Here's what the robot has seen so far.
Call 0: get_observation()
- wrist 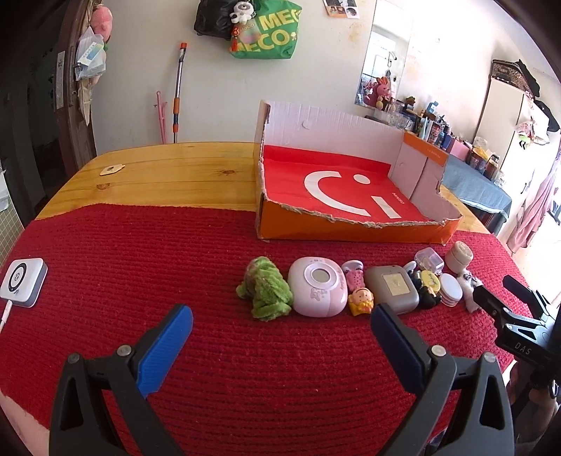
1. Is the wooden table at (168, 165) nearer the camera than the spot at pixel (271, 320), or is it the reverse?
The spot at pixel (271, 320) sits closer.
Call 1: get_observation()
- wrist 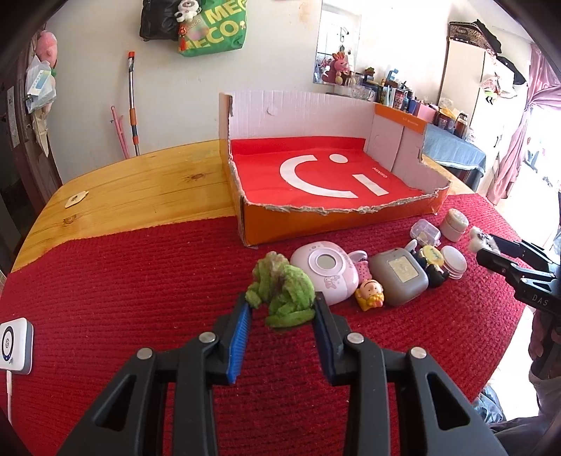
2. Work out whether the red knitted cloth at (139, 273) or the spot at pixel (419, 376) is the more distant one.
The red knitted cloth at (139, 273).
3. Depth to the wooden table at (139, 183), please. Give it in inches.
Roughly 10.7 inches from the viewpoint.
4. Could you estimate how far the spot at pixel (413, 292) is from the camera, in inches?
Looks like 5.6 inches.
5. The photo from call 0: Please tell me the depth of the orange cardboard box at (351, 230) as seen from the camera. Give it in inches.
Estimated at 7.8 inches.
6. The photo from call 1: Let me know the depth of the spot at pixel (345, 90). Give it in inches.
40.5 inches, roughly.
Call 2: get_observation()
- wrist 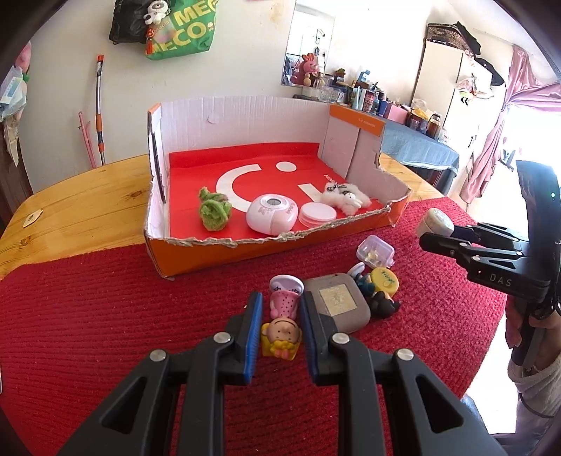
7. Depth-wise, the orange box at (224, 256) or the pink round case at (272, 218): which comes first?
The orange box is nearer.
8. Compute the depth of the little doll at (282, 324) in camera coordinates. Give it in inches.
4.2 inches from the camera.
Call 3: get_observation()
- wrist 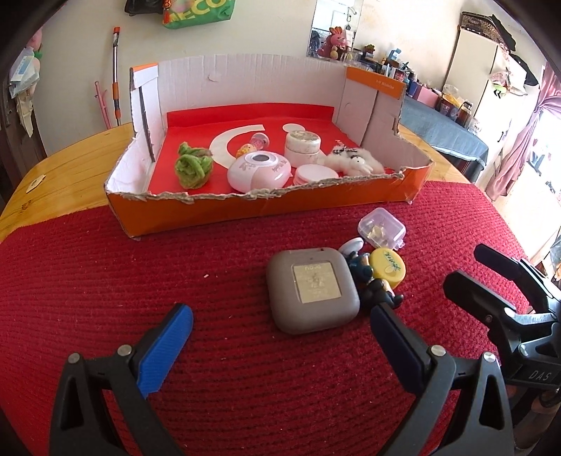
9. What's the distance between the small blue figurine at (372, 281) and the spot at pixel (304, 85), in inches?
Close to 11.5 inches.
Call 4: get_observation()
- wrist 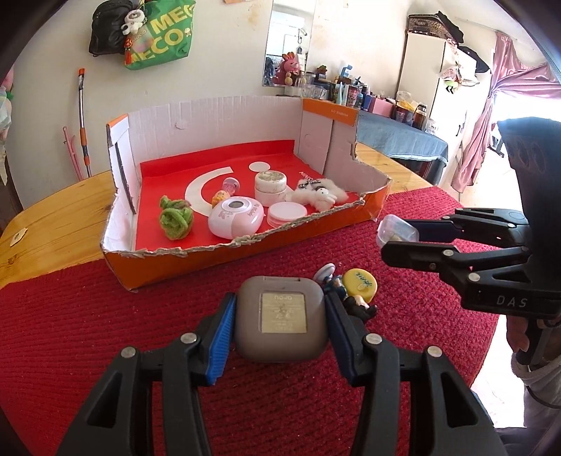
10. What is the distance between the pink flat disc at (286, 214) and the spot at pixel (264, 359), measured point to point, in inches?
Somewhere around 5.4 inches.
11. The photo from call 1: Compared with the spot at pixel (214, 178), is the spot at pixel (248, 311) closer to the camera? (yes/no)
yes
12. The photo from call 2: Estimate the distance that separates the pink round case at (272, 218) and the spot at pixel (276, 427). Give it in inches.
The distance is about 6.3 inches.
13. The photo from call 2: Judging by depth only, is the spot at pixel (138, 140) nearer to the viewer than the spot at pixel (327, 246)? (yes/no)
no
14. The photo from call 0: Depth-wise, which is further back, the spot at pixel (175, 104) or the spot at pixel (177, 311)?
My answer is the spot at pixel (175, 104).
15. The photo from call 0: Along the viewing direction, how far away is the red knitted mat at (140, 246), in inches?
It's 7.1 inches away.
